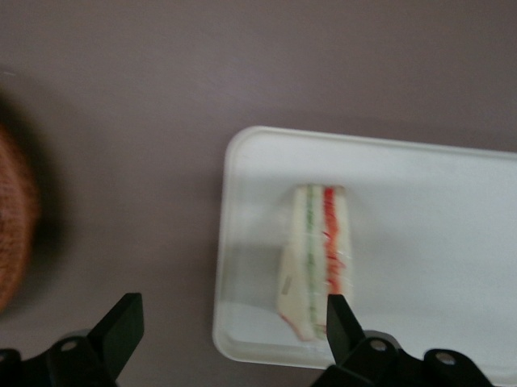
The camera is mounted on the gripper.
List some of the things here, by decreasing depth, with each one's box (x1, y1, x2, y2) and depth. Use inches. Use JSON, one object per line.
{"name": "white plastic tray", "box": [213, 127, 517, 385], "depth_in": 13.0}
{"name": "brown woven basket", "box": [0, 123, 40, 310], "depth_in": 10.8}
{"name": "wrapped sandwich", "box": [277, 185, 351, 341], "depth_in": 10.7}

